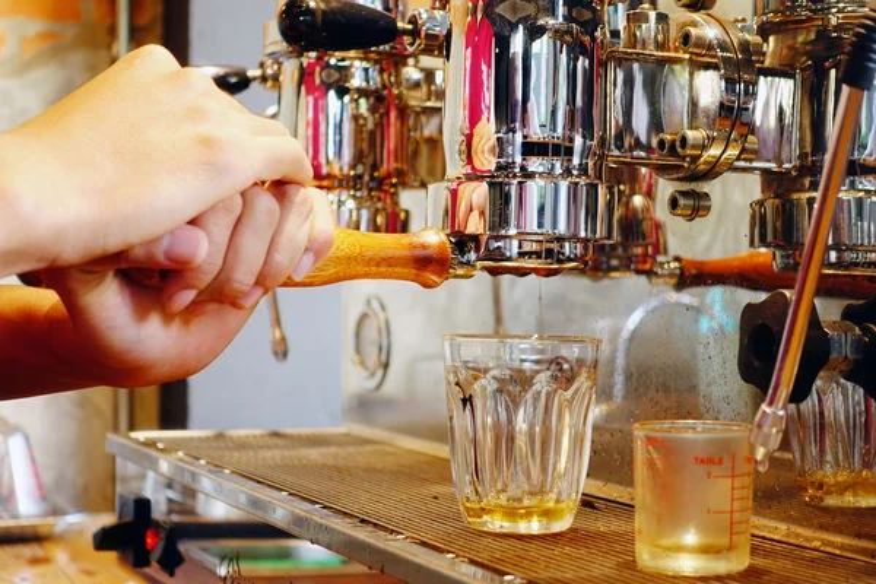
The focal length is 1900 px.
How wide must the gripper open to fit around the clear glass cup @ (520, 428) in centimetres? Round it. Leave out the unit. 6
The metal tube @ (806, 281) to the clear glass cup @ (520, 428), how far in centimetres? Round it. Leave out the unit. 19
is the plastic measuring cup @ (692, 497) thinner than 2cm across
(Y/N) N
